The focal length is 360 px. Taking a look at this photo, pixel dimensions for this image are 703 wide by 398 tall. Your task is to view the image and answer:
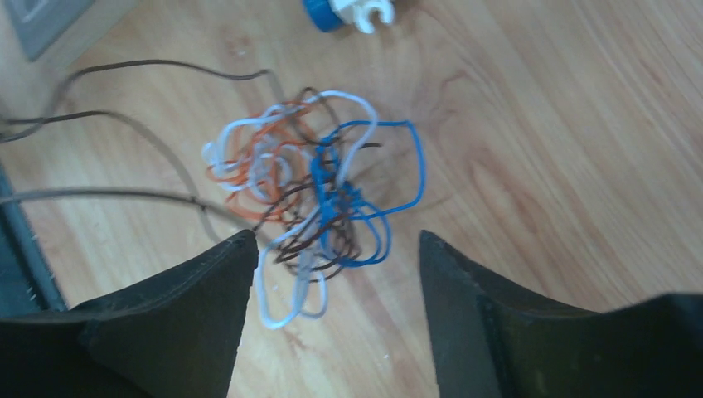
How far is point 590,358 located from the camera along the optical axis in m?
0.05

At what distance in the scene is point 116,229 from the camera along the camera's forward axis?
11.24 inches

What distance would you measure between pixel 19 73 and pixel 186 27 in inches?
7.56

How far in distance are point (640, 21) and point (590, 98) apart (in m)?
0.04

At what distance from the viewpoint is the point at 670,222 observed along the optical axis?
15.6 cm

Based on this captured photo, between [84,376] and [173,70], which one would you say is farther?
[173,70]

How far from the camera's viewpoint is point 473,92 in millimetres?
180

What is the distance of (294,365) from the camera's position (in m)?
0.24

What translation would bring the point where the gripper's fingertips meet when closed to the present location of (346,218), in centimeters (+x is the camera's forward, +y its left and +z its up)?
(5.3, -0.5, 0.6)

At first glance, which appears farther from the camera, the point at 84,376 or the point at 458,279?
the point at 458,279

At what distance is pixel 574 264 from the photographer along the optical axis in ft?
0.56

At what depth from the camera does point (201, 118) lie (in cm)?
24.3

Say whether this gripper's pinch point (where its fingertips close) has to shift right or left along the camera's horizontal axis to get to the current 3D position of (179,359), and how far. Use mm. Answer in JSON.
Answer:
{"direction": "left", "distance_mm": 34}

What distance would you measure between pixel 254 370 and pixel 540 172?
22.2cm

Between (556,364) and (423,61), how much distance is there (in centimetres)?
16.5

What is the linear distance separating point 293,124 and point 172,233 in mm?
129

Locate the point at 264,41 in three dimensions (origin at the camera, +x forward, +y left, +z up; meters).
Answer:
(0.220, 0.051, 0.097)

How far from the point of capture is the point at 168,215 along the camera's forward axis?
0.26m

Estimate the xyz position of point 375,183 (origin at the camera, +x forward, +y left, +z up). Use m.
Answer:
(0.203, -0.016, 0.008)

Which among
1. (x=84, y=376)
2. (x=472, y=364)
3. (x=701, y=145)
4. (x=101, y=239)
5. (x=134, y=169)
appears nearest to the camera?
(x=84, y=376)

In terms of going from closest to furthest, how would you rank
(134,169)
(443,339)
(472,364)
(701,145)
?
(472,364), (443,339), (701,145), (134,169)

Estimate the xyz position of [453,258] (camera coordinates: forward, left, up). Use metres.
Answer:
(0.106, -0.032, -0.018)

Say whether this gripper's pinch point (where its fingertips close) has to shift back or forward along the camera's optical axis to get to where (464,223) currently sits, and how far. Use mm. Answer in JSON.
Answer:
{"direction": "forward", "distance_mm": 38}

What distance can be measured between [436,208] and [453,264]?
0.09 metres

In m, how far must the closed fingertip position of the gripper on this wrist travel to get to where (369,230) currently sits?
0.06

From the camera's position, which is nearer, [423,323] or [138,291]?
[138,291]

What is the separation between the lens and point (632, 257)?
162 millimetres
